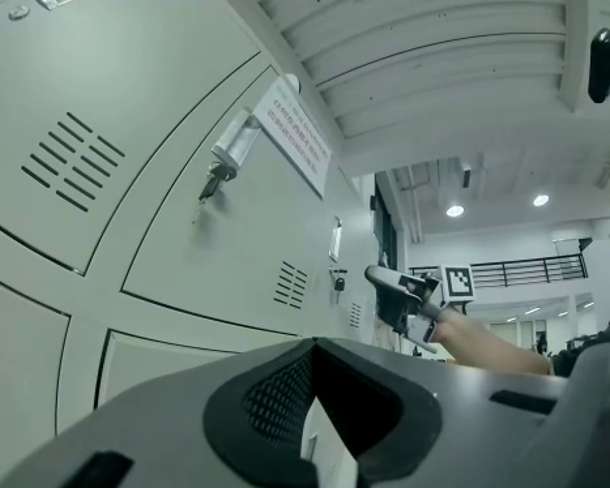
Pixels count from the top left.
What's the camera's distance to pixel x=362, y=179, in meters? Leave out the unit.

2.291

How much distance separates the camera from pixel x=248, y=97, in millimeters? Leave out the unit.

251

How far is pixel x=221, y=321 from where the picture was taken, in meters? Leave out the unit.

0.195

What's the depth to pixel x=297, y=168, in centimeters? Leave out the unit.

34.3

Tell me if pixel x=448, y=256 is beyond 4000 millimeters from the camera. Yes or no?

yes

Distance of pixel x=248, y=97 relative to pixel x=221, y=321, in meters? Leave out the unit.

0.309

